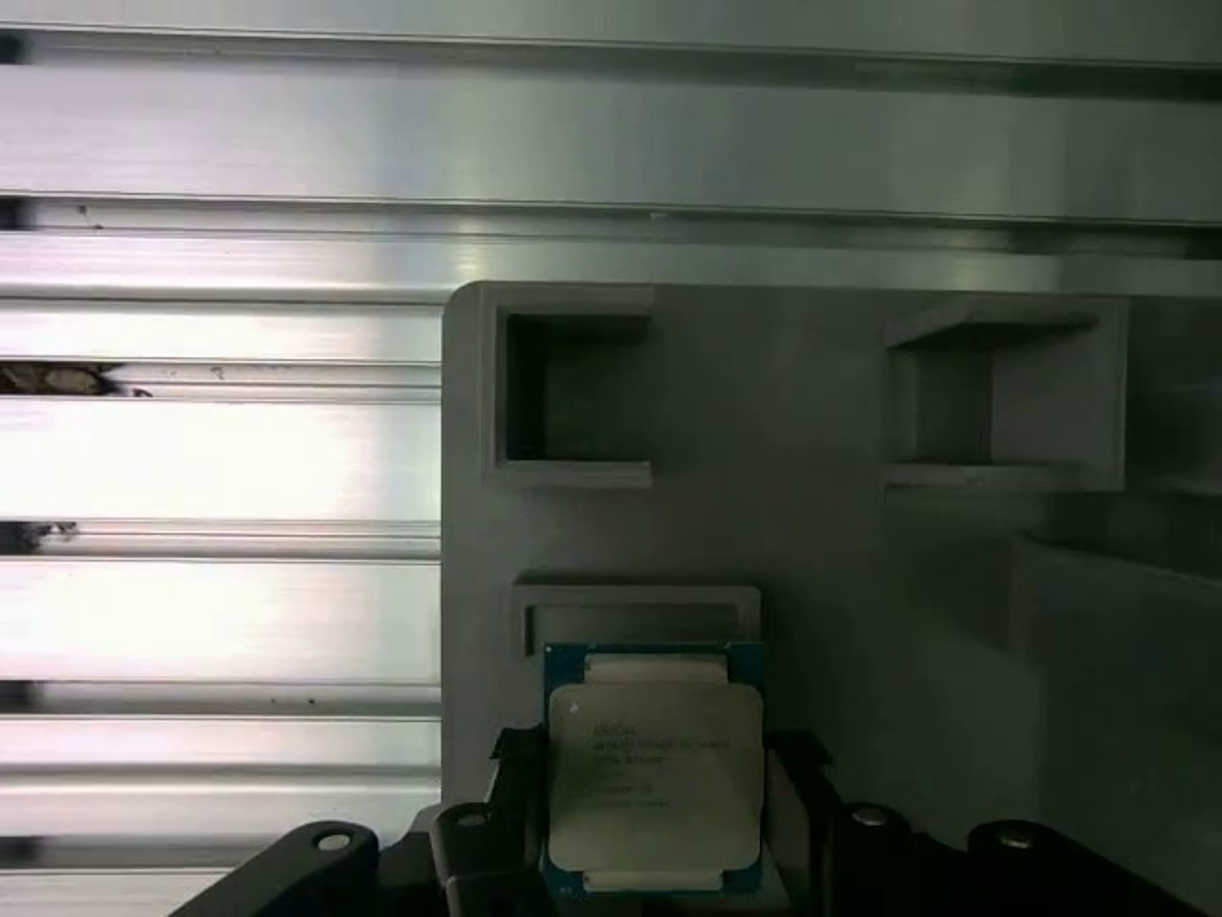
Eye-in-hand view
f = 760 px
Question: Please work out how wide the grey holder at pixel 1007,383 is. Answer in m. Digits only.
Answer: 0.049

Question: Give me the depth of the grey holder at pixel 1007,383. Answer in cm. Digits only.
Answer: 17.6

